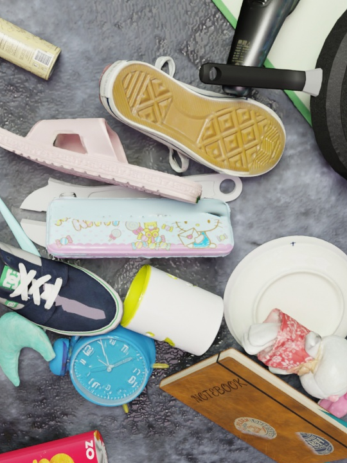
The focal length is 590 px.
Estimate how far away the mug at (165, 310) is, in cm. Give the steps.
Edges: (127, 292), (218, 331)
Actual span across the view: about 12.4 cm
Apparent span = sqrt((218 - 127)^2 + (331 - 292)^2) = 99 px
Distance from the camera = focal length * actual span / apparent span = 590 * 12.4 / 99 = 73.9 cm
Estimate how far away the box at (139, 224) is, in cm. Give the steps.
Edges: (45, 228), (232, 228)
Actual span across the view: about 21.9 cm
Apparent span = 232 - 45 = 187 px
Distance from the camera = focal length * actual span / apparent span = 590 * 21.9 / 187 = 69.1 cm
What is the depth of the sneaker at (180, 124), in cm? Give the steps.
Edges: (100, 77), (275, 165)
Actual span across the view: about 21.9 cm
Apparent span = sqrt((275 - 100)^2 + (165 - 77)^2) = 196 px
Distance from the camera = focal length * actual span / apparent span = 590 * 21.9 / 196 = 65.9 cm
